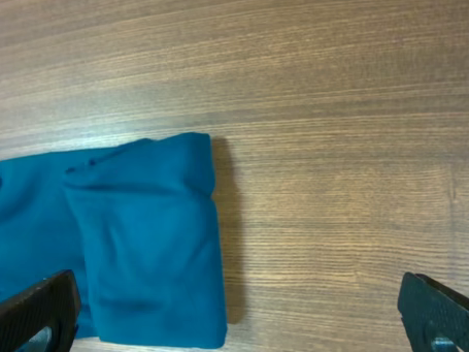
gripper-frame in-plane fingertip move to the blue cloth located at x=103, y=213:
left: 5.5 in, then down: 4.1 in
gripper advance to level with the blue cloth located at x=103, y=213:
7.9 in
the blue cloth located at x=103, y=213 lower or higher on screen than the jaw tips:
higher
